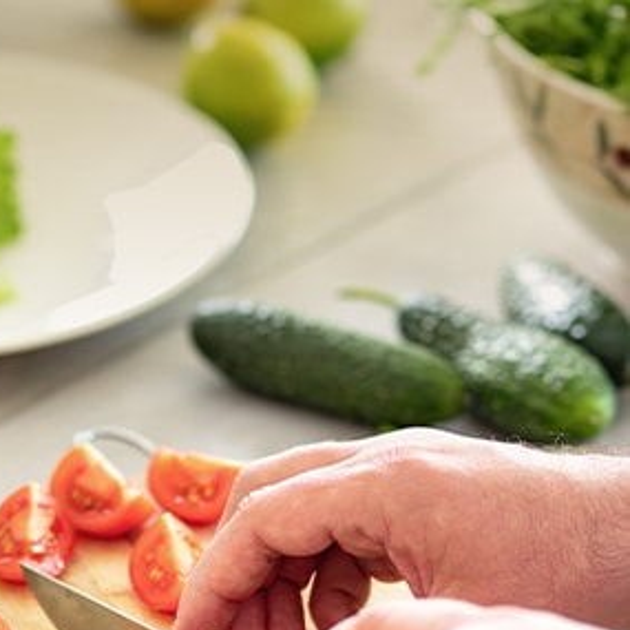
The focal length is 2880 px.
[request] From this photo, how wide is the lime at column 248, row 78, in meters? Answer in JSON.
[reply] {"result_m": 0.054}
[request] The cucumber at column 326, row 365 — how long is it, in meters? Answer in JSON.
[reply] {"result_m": 0.117}
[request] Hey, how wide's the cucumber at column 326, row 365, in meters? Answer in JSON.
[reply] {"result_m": 0.035}
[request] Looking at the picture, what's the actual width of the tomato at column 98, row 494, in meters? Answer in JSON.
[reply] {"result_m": 0.027}
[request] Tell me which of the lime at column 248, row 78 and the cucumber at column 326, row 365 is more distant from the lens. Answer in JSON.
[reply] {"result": "lime"}
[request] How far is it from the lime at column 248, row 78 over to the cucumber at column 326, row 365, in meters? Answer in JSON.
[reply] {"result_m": 0.247}
